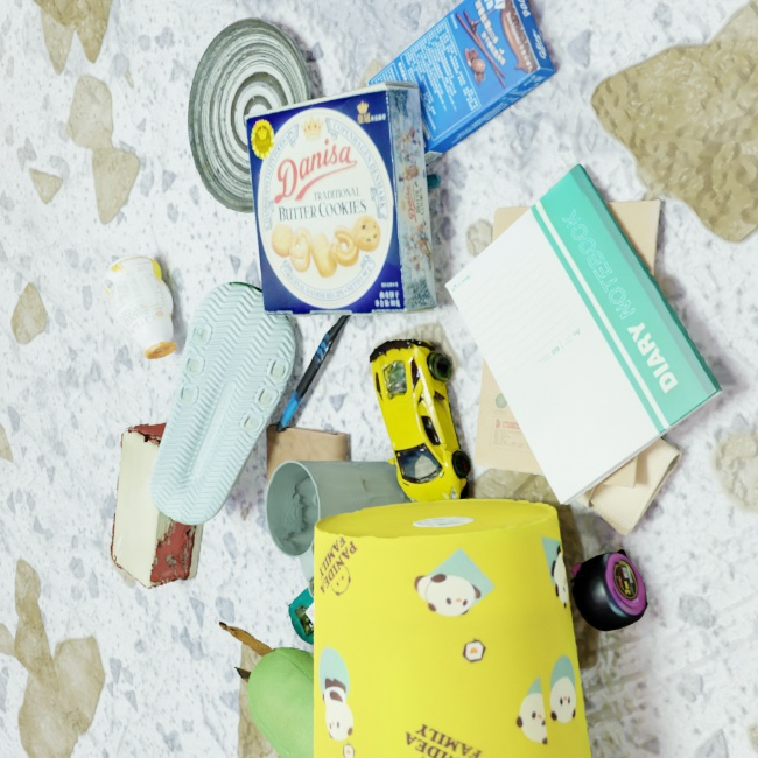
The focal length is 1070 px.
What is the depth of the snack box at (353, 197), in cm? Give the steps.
Edges: (368, 86), (368, 313)
Physical span ≈ 19.5 cm
Apparent span = 313 - 86 = 227 px
Distance from the camera = focal length · physical span / apparent span = 1070 · 19.5 / 227 = 91.9 cm
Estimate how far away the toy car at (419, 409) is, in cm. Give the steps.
Edges: (405, 339), (437, 500)
Physical span ≈ 14.1 cm
Apparent span = √((437 - 405)² + (500 - 339)²) = 164 px
Distance from the camera = focal length · physical span / apparent span = 1070 · 14.1 / 164 = 92.0 cm
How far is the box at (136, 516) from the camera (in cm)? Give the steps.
Edges: (163, 423), (146, 587)
Physical span ≈ 17.8 cm
Apparent span = √((163 - 146)² + (587 - 423)²) = 165 px
Distance from the camera = focal length · physical span / apparent span = 1070 · 17.8 / 165 = 115.4 cm
